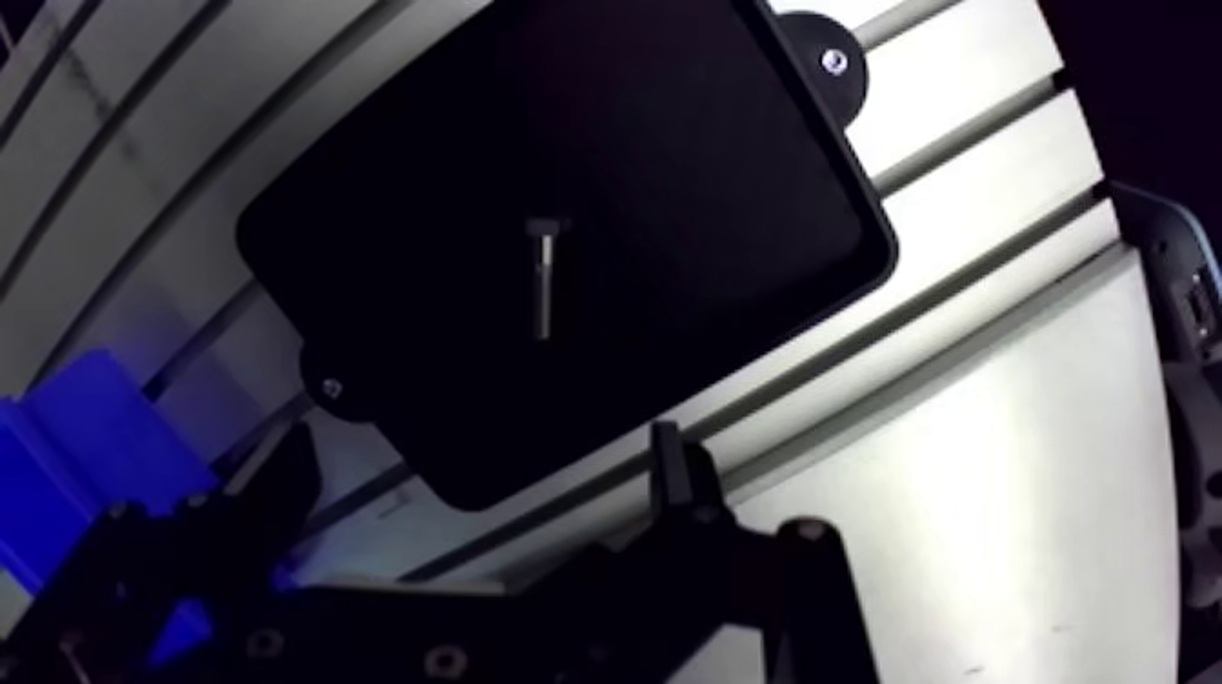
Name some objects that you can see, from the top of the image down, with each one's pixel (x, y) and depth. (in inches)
- metal bolt: [833, 60], 8.1 in
- black plastic tray: [562, 222], 9.0 in
- metal bolt: [544, 233], 8.8 in
- blue plastic bin: [88, 439], 9.4 in
- metal bolt: [262, 644], 3.3 in

